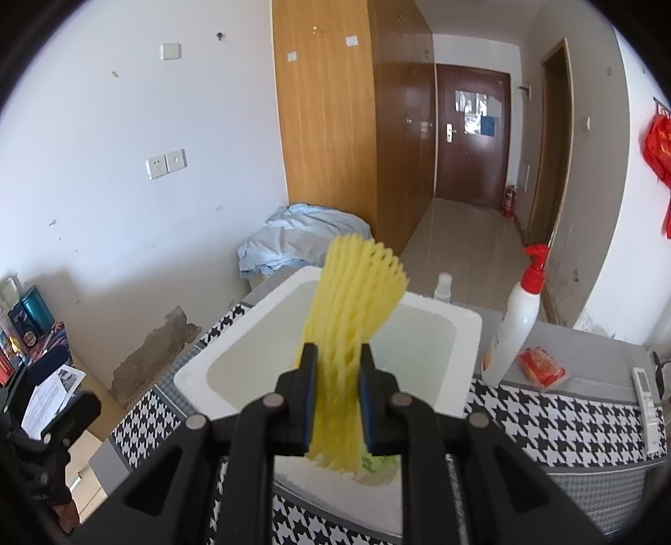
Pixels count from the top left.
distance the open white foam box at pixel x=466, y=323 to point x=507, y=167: 3.710m
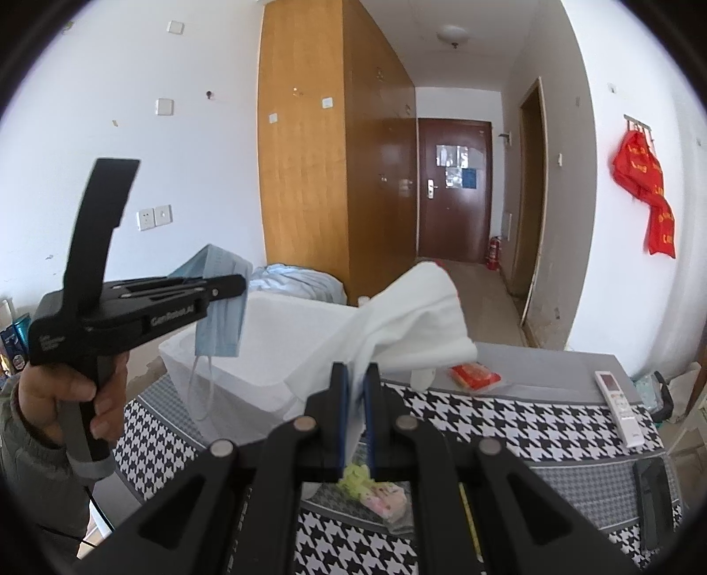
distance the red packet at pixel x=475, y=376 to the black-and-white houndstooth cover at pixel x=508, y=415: 0.087m
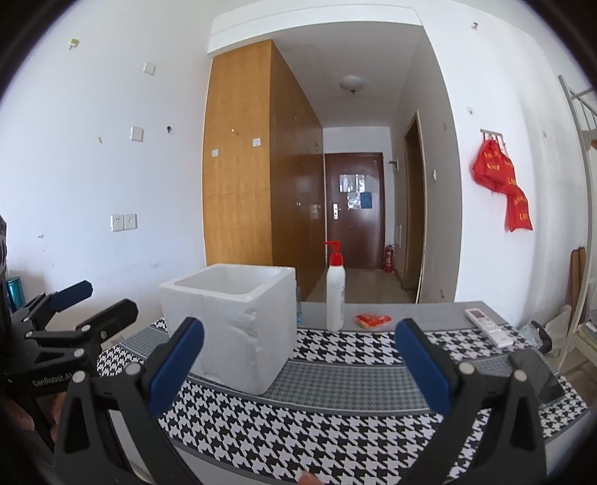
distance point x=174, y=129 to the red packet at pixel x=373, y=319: 1.659m
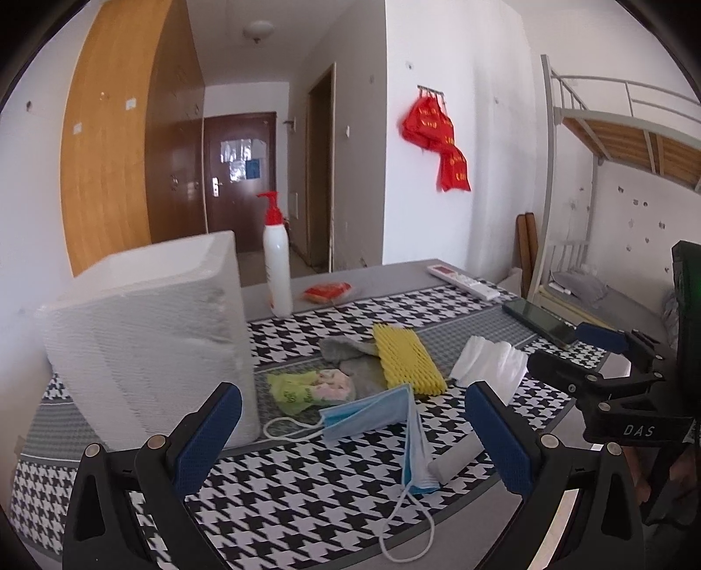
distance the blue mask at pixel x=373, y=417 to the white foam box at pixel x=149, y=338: 0.190m
